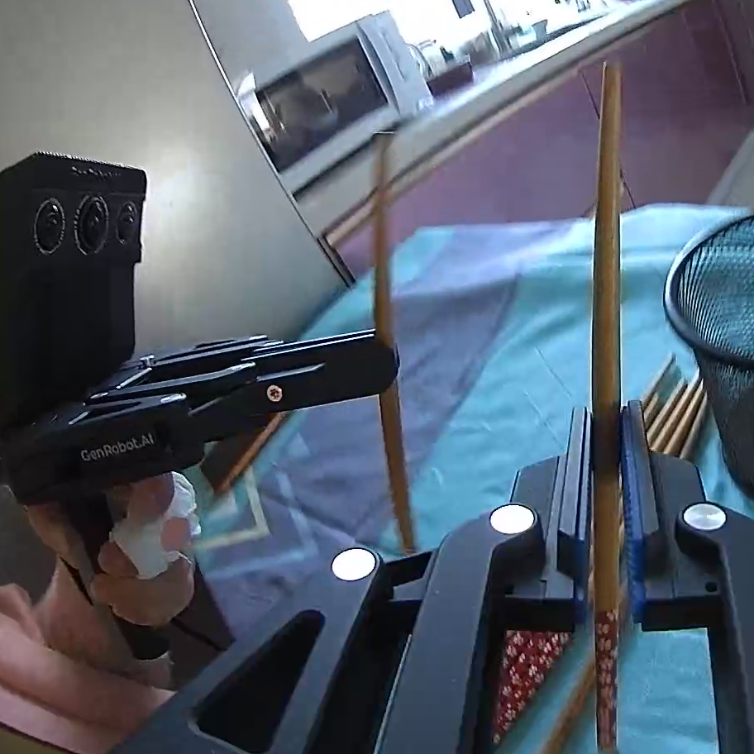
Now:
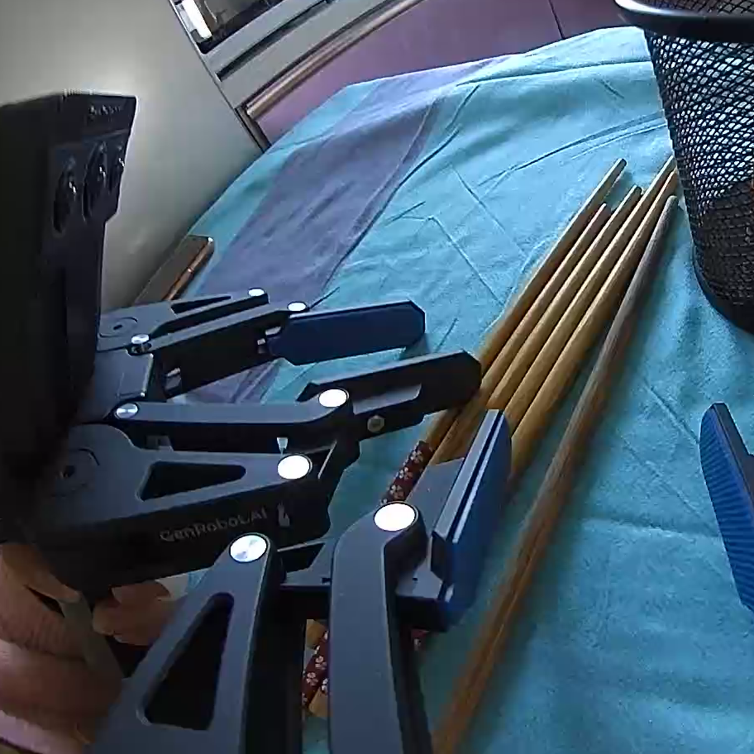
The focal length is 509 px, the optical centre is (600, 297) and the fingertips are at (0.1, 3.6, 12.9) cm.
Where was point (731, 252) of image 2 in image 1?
[740, 454]
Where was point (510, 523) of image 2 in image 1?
[577, 653]
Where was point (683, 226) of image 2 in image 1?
[713, 423]
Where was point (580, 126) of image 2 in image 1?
[639, 316]
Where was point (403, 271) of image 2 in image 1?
[500, 437]
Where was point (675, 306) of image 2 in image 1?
[708, 480]
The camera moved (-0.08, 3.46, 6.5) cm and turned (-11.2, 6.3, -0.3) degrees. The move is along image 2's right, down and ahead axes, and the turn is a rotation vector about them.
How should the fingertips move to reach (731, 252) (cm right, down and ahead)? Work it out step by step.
Match in image 1: (740, 454)
Lens distortion: too large to triangulate
Estimated depth ≈ 12.5 cm
Right of the camera = (x − centre x) × depth / focal length = (731 − 600) × 12.5 / 509 = 3.2 cm
Down from the camera = (y − centre y) × depth / focal length = (252 − 297) × 12.5 / 509 = -1.1 cm
From the fingertips = (right, down, depth) − fingertips = (3.2, -1.1, 12.5) − (0.1, 3.6, 12.9) = (3.1, -4.7, -0.4) cm
Between the fingers? no
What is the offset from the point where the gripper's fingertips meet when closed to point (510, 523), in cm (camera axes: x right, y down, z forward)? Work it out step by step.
Match in image 1: (577, 653)
Lens distortion: too large to triangulate
Estimated depth ≈ 11.8 cm
Right of the camera ≈ -2.3 cm
Down from the camera ≈ 5.7 cm
From the fingertips = (right, down, depth) − fingertips = (-2.3, 5.7, 11.8) − (0.1, 3.6, 12.9) = (-2.4, 2.1, -1.1) cm
Between the fingers? maybe
